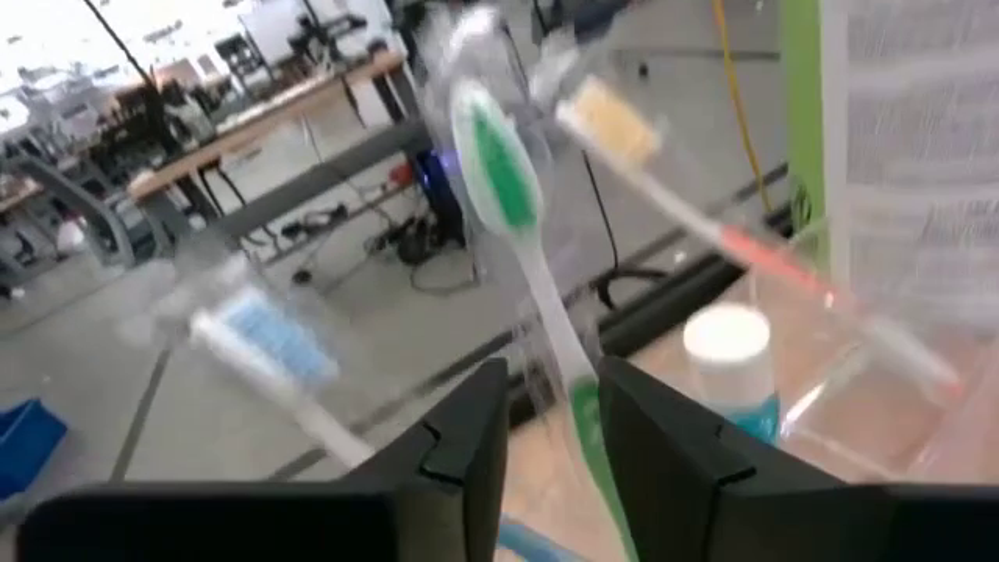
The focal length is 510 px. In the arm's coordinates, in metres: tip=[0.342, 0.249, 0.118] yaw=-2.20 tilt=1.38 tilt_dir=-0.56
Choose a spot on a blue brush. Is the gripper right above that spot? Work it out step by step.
Blue brush: pixel (267, 334)
Going straight down, the gripper lands: below the image
Offset right in the image ~ -0.058 m
Offset up in the image ~ 0.007 m
Image right, in the arm's axes = (cos(yaw), sin(yaw)) = (cos(-2.20), sin(-2.20)) = (-0.589, -0.808)
Image up, in the arm's axes = (-sin(yaw), cos(yaw)) = (0.808, -0.589)
Move = offset right * image right + offset up * image up = -0.058 * (-0.589, -0.808) + 0.007 * (0.808, -0.589) = (0.040, 0.043) m
Goal = tip + move = (0.342, 0.249) + (0.040, 0.043) = (0.382, 0.292) m
Distance to move = sqrt(0.040**2 + 0.043**2) = 0.059 m
Lined up (within 0.02 m)? 0.059 >= 0.02, so no
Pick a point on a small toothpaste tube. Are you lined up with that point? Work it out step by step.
Small toothpaste tube: pixel (732, 352)
Going straight down, the gripper lands: below the image
Offset right in the image ~ 0.045 m
Offset up in the image ~ 0.022 m
Image right, in the arm's axes = (cos(yaw), sin(yaw)) = (cos(-2.20), sin(-2.20)) = (-0.589, -0.808)
Image up, in the arm's axes = (-sin(yaw), cos(yaw)) = (0.808, -0.589)
Move = offset right * image right + offset up * image up = 0.045 * (-0.589, -0.808) + 0.022 * (0.808, -0.589) = (-0.009, -0.049) m
Goal = tip + move = (0.342, 0.249) + (-0.009, -0.049) = (0.333, 0.200) m
Distance to move = sqrt((-0.009)**2 + (-0.049)**2) = 0.050 m
Lined up (within 0.02 m)? 0.050 >= 0.02, so no
